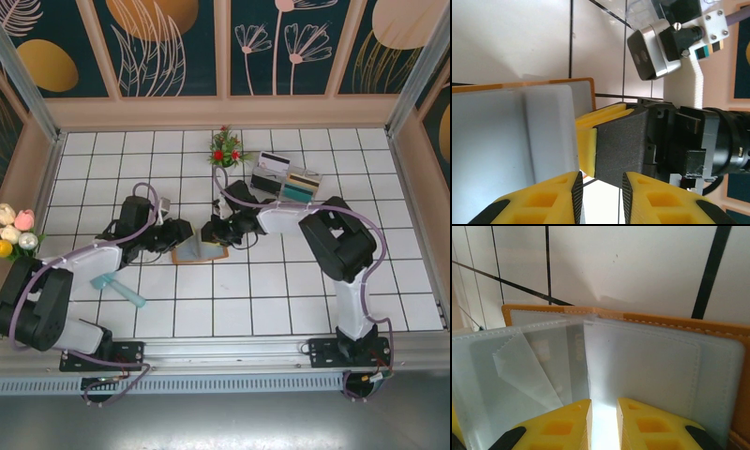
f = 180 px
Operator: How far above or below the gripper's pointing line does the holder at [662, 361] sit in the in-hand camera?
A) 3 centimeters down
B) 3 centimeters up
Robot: B)
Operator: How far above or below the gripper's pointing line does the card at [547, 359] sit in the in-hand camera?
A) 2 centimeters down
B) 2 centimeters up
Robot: B)
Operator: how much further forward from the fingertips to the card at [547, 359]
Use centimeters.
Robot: 1 centimeter
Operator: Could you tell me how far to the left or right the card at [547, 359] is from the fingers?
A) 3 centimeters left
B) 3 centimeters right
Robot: A)
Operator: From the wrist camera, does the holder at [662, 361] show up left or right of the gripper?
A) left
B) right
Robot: B)
